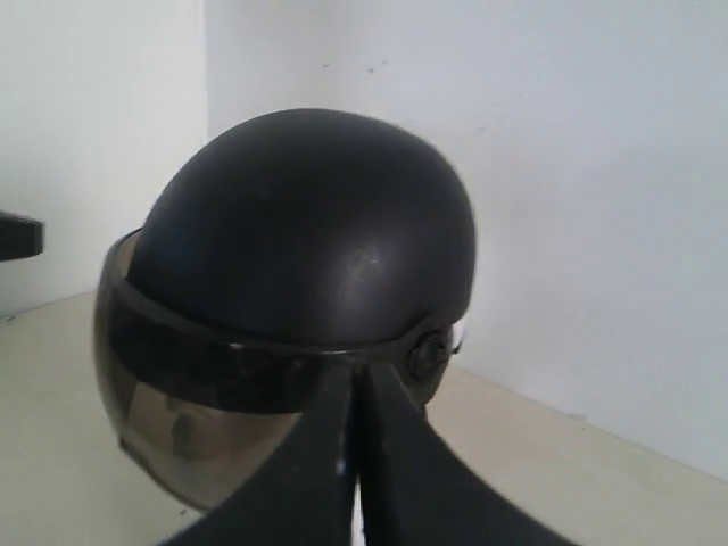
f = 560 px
Prompt: How far away is the helmet from the hand's fingertips?
A) 106 mm
B) 175 mm
Response: B)

